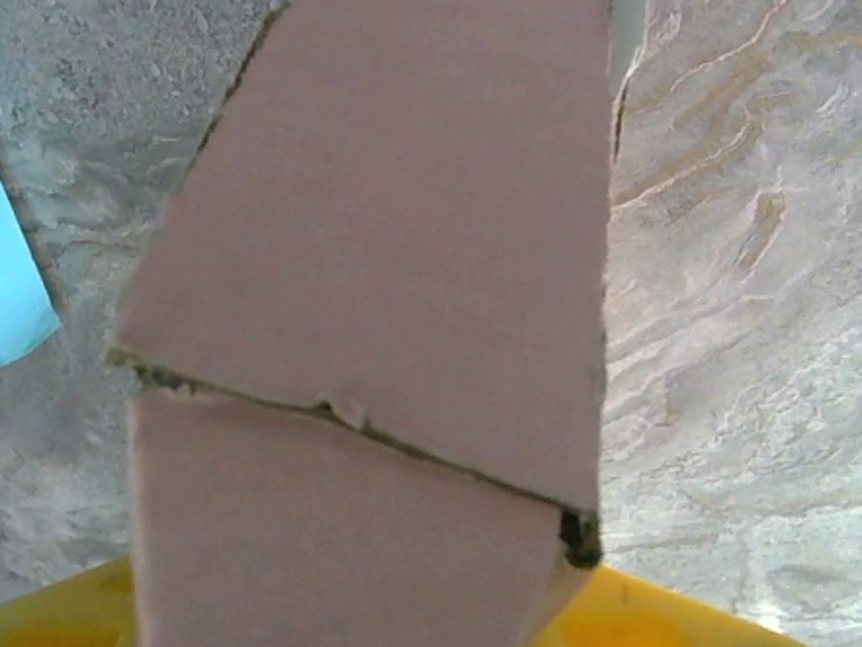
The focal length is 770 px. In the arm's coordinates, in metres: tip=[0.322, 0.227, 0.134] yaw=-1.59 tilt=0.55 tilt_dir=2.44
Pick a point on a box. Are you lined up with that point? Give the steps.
Box: at (403, 210)
Going straight down, the gripper lands at: (526, 58)
Gap right in the picture ~ 0.000 m
Gap up in the picture ~ 0.048 m (measured in the arm's xy plane; from this camera angle, the point appears below the landing spot)
Picture right, in the arm's axes = (cos(yaw), sin(yaw)) = (cos(-1.59), sin(-1.59)) = (-0.019, -1.000)
Picture up, in the arm's axes = (-sin(yaw), cos(yaw)) = (1.000, -0.019)
Move = gap right * picture right + gap up * picture up = 0.000 * (-0.019, -1.000) + 0.048 * (1.000, -0.019) = (0.048, -0.001) m
Goal = tip + move = (0.322, 0.227) + (0.048, -0.001) = (0.370, 0.226) m
Distance to move = sqrt(0.048**2 + (-0.001)**2) = 0.048 m
Lined up (within 0.02 m)? 0.048 >= 0.02, so no
